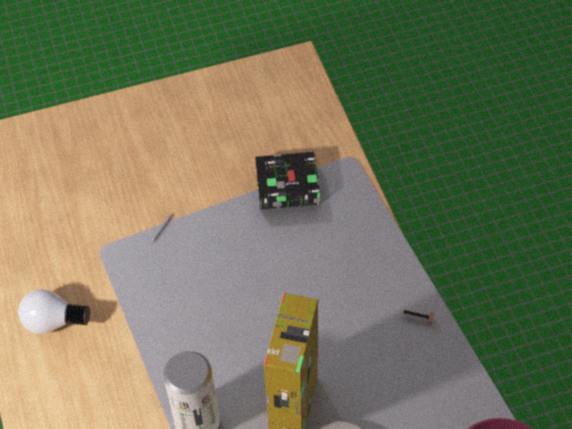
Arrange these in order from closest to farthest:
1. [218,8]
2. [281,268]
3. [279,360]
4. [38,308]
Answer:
[279,360] < [38,308] < [281,268] < [218,8]

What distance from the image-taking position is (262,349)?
54.09 inches

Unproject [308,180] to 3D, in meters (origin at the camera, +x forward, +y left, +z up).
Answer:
(1.489, -0.031, 0.045)

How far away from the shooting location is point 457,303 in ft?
7.90

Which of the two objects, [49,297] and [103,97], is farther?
[103,97]

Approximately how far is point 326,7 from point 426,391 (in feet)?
5.82

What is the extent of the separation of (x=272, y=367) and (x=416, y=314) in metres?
0.30

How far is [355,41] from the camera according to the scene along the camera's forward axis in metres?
2.86

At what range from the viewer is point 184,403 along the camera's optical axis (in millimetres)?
1217

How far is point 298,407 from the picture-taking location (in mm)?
1219

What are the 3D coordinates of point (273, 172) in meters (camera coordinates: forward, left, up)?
(1.498, 0.018, 0.057)

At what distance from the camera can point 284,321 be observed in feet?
3.88

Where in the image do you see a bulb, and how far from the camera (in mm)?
(50,312), 1358 mm

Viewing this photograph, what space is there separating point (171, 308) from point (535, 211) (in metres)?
1.35

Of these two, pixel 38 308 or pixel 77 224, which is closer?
pixel 38 308

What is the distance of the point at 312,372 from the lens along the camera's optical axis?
1.27 meters

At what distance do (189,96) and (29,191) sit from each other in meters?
0.27

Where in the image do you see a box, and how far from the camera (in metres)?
(287, 180), 1.489 metres

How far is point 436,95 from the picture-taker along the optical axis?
275.3 centimetres
